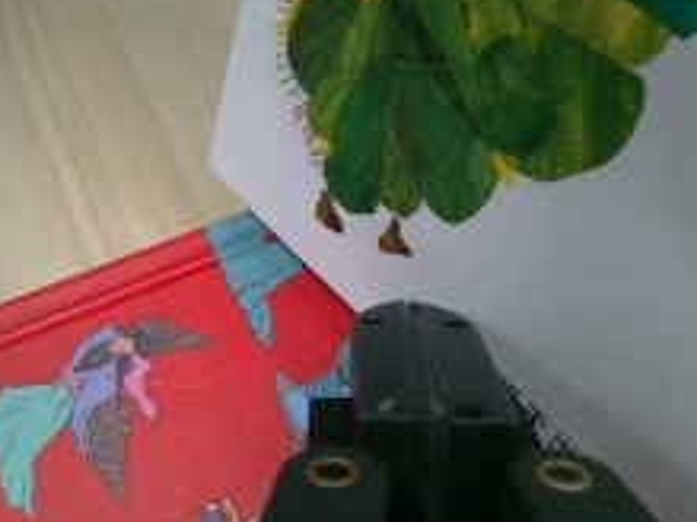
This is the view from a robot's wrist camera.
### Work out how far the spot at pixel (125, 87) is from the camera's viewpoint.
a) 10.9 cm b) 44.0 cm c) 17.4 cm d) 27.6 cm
c

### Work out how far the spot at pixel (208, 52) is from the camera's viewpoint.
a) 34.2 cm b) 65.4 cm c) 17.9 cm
c

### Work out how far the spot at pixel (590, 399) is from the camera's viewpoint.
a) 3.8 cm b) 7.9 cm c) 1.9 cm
b

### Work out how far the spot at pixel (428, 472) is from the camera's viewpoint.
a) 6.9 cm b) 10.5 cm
a

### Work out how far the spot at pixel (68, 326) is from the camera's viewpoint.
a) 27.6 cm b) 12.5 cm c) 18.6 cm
b

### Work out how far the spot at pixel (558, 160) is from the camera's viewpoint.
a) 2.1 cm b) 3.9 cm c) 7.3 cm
c

